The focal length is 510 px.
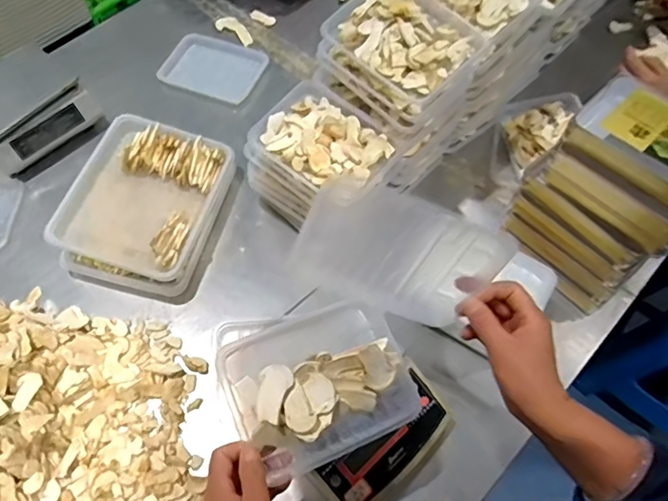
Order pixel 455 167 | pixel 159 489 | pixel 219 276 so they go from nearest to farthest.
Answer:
pixel 159 489
pixel 219 276
pixel 455 167

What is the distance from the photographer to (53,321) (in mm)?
697

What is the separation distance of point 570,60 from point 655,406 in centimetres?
91.0

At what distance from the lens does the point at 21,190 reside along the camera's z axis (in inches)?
32.21

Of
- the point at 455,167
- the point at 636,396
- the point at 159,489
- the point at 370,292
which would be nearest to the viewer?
the point at 370,292

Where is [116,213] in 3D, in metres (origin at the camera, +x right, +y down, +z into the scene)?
(-0.342, -0.058, 0.771)

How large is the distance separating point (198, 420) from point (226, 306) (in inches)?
6.64

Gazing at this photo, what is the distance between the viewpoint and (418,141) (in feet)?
2.35

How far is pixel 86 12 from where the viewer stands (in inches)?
79.32

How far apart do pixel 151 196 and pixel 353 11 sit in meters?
0.41

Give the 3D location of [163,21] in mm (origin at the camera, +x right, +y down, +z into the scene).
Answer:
(-358, -476, 1049)

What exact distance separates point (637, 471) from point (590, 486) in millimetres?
39

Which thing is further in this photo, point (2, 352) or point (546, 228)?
point (546, 228)

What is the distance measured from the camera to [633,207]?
620 millimetres

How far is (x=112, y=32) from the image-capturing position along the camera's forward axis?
95.3 centimetres

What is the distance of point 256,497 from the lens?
0.41 m

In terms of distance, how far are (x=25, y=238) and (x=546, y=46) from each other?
0.95 m

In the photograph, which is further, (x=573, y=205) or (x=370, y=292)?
(x=573, y=205)

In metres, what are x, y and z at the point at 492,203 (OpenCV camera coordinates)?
(0.260, -0.077, 0.865)

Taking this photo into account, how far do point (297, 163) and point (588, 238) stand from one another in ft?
1.30

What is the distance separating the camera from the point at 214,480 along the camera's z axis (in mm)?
428

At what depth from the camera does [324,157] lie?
0.68 m

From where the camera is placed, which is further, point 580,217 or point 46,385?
point 580,217
